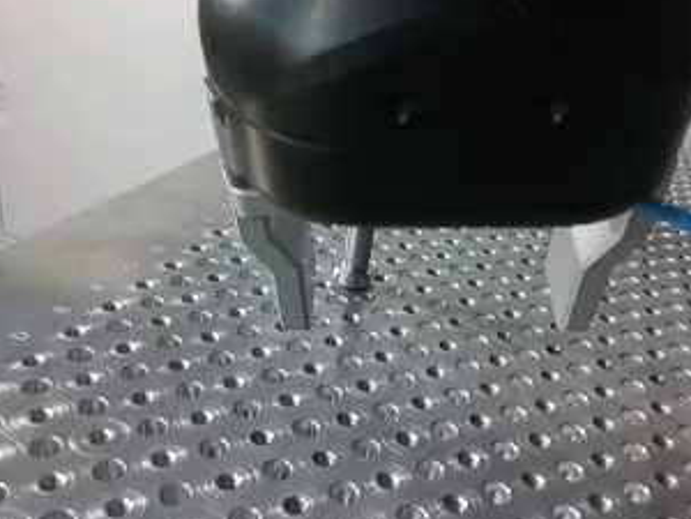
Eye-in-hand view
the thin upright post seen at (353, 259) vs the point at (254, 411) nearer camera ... the point at (254, 411)
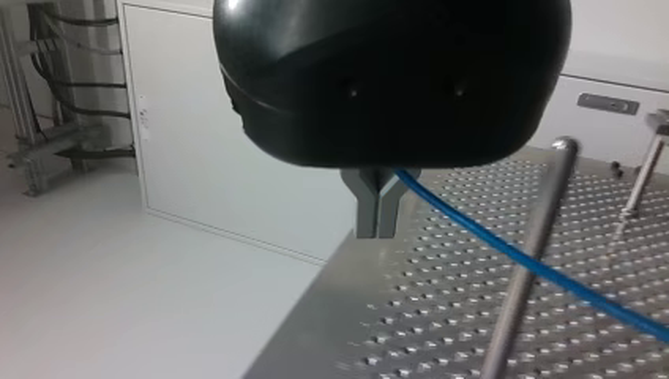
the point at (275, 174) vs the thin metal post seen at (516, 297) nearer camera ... the thin metal post seen at (516, 297)
